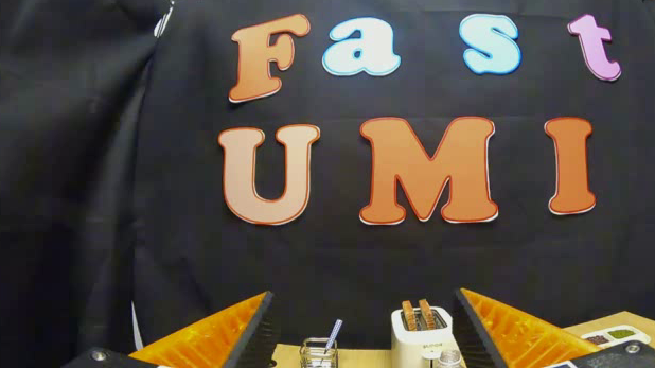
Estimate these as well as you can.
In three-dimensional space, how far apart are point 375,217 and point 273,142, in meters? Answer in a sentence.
That's roughly 0.356 m.

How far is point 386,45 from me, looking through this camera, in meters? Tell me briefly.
Looks like 0.933 m.

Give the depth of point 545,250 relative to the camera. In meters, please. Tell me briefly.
Somewhere near 0.750 m.

